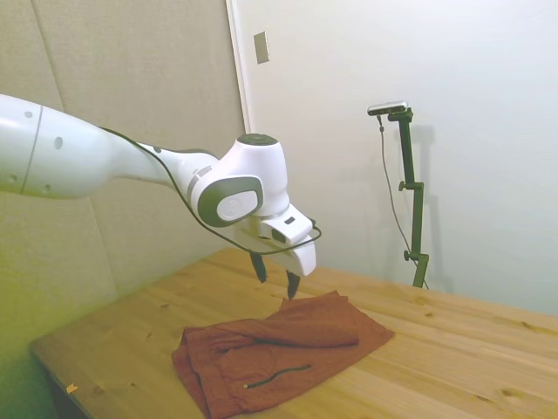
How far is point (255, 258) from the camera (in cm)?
74.5
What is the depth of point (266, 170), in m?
0.56
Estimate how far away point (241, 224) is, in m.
0.70
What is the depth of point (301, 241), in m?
0.61
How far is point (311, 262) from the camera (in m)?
0.63
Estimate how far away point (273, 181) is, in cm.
57.4
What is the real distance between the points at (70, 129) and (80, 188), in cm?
6.9
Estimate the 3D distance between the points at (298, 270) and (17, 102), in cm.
47.6
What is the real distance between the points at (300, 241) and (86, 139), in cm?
36.5
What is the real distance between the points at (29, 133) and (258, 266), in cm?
48.9
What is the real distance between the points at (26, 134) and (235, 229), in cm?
42.2
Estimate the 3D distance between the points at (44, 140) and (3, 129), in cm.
3.6
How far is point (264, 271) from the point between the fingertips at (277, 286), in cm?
4.5
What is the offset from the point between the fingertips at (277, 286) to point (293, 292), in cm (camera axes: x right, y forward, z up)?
3.3, -3.9, -0.4
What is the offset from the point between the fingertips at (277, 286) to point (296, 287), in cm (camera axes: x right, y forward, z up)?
4.0, -3.8, 0.7
